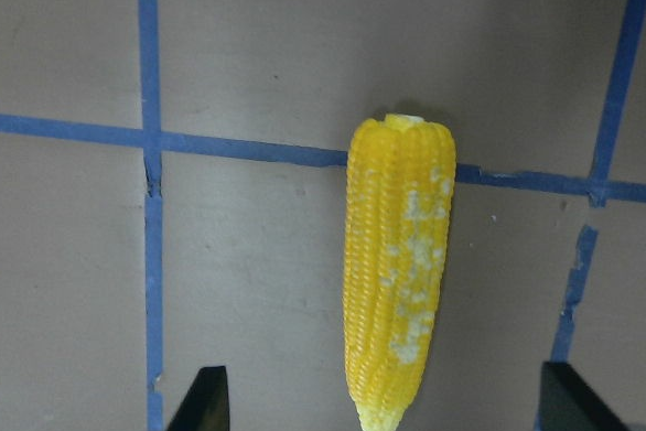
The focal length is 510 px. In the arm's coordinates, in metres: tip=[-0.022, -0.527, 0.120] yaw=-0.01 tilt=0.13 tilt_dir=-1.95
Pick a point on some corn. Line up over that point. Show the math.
Corn: pixel (401, 157)
Going straight down, the gripper lands at: (375, 273)
Offset right in the picture ≈ 0.011 m
Offset up in the picture ≈ 0.056 m
Picture right, in the arm's axes = (cos(yaw), sin(yaw)) = (cos(-0.01), sin(-0.01)) = (1.000, -0.010)
Picture up, in the arm's axes = (-sin(yaw), cos(yaw)) = (0.010, 1.000)
Move = offset right × picture right + offset up × picture up = 0.011 × (1.000, -0.010) + 0.056 × (0.010, 1.000) = (0.012, 0.056) m
Goal = tip + move = (-0.022, -0.527) + (0.012, 0.056) = (-0.010, -0.471) m
Distance to move = √(0.012² + 0.056²) = 0.057 m
Lined up already (within 0.02 m)? 0.057 ≥ 0.02, so no
